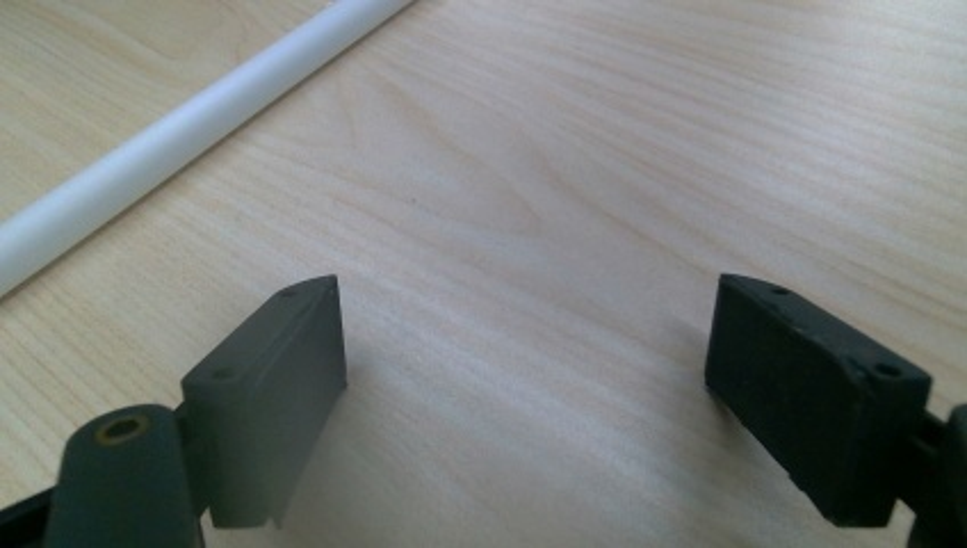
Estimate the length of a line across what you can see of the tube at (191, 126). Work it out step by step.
Actual span ≈ 1.3 cm
Edges: (179, 108), (208, 149)
Span in pixels = √((208 − 179)² + (149 − 108)²) = 50 px
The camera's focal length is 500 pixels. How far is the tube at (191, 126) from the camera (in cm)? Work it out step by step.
Distance = focal length × actual span ÷ span in pixels = 500 × 1.3 ÷ 50 = 13.0 cm
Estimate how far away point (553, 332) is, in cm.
11.0
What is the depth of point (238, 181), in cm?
13.1
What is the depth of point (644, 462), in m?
0.097
